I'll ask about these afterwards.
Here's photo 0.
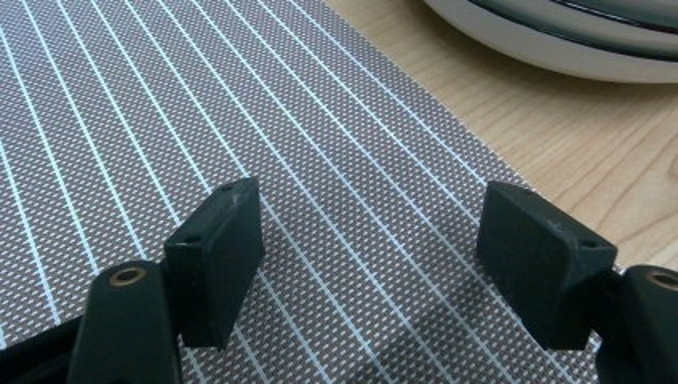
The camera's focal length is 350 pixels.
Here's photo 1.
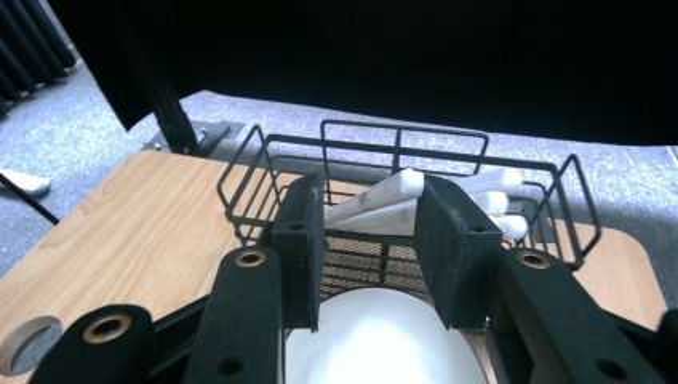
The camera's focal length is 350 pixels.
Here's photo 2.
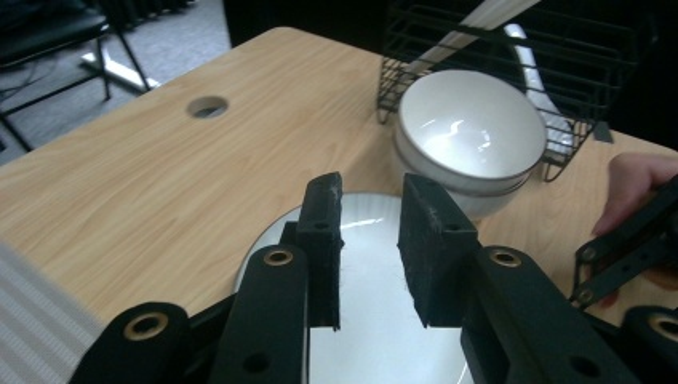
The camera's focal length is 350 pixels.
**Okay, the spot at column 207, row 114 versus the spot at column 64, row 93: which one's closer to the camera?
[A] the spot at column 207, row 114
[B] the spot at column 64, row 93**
A

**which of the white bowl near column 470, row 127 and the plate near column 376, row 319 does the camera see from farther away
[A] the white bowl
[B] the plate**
A

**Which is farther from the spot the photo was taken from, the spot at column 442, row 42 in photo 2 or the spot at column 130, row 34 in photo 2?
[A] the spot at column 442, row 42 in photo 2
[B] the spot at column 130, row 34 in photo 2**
B

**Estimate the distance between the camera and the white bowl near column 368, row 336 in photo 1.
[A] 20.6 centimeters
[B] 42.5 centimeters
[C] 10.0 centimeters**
A

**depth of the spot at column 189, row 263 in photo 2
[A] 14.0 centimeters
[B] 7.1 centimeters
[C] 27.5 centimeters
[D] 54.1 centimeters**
C

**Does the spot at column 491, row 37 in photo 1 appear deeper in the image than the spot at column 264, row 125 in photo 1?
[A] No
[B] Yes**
A

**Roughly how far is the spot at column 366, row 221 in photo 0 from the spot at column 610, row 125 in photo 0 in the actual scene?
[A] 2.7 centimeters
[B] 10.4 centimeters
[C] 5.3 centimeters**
B

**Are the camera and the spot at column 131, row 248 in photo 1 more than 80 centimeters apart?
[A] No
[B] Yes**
A

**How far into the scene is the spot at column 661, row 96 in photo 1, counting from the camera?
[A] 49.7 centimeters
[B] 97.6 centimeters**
B

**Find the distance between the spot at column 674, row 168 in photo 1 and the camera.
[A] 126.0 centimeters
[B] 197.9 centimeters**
A

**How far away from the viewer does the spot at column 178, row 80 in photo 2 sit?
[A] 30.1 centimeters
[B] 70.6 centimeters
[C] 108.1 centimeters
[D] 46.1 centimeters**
D

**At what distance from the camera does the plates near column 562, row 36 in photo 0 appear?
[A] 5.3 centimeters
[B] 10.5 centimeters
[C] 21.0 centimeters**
B

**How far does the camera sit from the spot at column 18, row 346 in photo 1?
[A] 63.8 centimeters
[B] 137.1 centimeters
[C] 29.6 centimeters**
C

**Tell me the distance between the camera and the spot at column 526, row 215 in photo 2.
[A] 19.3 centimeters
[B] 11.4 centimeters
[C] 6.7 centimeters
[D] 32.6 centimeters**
D

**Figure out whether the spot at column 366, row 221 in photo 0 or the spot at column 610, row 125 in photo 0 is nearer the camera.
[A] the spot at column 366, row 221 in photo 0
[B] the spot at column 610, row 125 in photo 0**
A

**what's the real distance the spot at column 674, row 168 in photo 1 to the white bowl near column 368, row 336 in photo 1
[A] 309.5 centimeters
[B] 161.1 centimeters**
B

